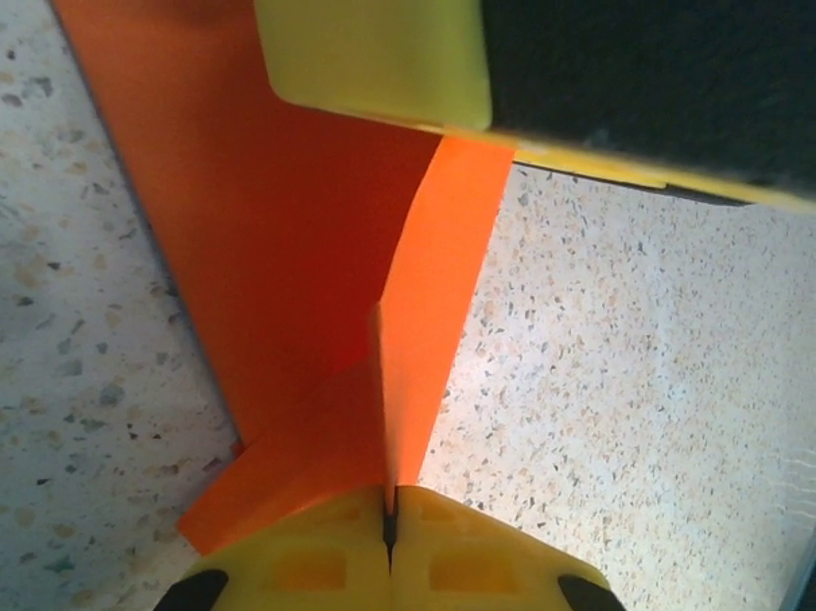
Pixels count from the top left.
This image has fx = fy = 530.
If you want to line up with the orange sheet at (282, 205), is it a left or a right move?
left
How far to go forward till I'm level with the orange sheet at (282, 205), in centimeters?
2.5 cm
